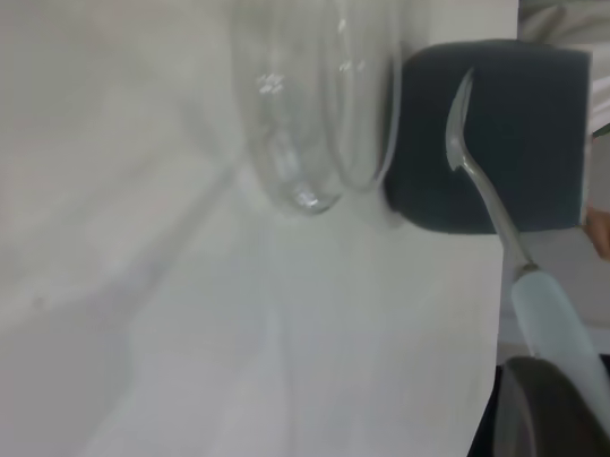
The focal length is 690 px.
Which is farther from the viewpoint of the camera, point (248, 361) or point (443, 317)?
point (443, 317)

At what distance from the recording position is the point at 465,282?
24.24 inches

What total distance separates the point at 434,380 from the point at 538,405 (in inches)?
16.20

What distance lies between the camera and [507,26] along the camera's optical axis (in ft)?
2.539

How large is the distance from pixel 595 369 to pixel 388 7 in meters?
0.254

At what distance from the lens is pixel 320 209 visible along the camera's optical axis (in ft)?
0.864

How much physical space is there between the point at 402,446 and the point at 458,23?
0.294m

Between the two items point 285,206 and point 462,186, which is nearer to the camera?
point 285,206

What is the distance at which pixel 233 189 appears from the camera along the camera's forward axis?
199mm

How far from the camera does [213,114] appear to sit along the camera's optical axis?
188mm

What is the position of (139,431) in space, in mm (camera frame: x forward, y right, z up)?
(162, -39, -48)

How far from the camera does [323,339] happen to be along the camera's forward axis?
0.274 m

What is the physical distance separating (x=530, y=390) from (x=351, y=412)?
0.696ft

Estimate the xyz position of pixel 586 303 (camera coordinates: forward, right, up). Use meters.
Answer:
(1.546, 0.628, -0.168)

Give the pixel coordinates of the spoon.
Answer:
[484, 188]

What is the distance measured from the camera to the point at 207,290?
0.189 metres

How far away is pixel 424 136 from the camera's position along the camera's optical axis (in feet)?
1.037

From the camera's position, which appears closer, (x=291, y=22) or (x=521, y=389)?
(x=521, y=389)
